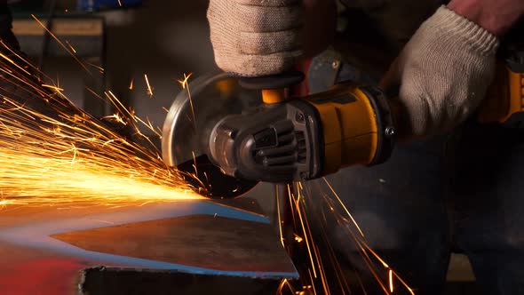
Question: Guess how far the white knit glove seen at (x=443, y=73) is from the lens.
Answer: 102.4 cm.

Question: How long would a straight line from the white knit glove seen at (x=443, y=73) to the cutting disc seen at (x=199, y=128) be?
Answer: I get 26.4 cm.

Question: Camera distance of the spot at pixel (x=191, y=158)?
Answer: About 105.0 cm.

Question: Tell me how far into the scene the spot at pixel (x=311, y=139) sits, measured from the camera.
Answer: Looks like 96.1 cm.

